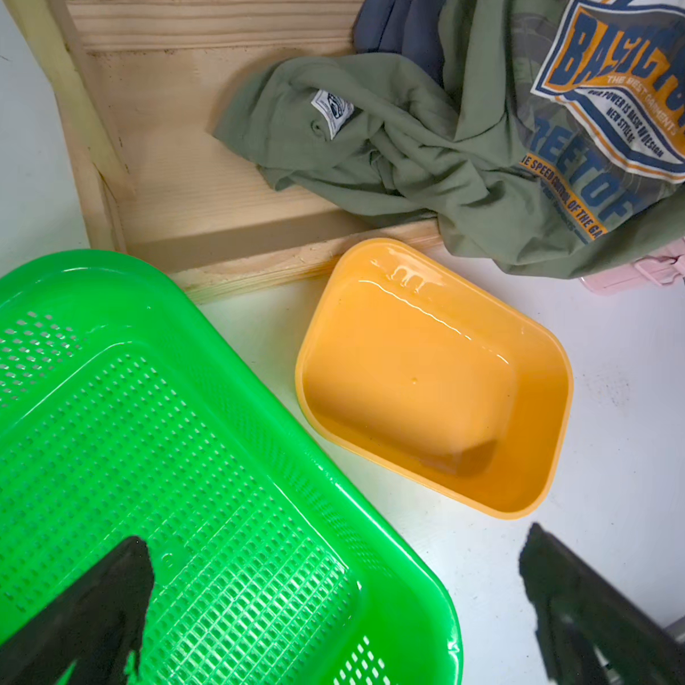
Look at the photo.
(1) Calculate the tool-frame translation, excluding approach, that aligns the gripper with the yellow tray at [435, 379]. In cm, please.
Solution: Right 9.5 cm / down 11.9 cm
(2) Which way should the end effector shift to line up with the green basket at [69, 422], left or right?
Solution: Left
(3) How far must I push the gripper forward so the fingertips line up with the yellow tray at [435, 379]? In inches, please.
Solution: 10.3 in
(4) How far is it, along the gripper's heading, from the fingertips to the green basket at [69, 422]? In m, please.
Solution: 0.173 m
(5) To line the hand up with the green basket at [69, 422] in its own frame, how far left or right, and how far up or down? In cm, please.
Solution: Left 20.7 cm / down 9.8 cm
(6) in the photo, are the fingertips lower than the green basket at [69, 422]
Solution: Yes
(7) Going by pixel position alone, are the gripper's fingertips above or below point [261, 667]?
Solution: Above
